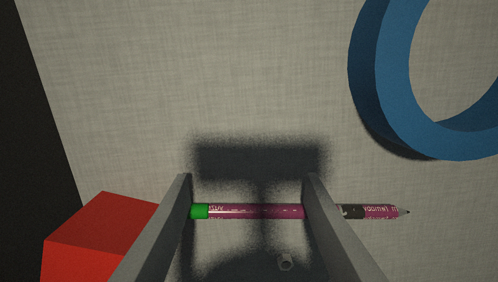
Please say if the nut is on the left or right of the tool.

Right.

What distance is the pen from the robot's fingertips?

About 3.0cm.

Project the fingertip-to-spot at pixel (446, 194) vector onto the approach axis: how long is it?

About 1.3cm.

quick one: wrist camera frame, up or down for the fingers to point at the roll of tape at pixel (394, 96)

Up.

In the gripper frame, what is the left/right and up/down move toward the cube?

Left by 6.7cm; down by 0.2cm.

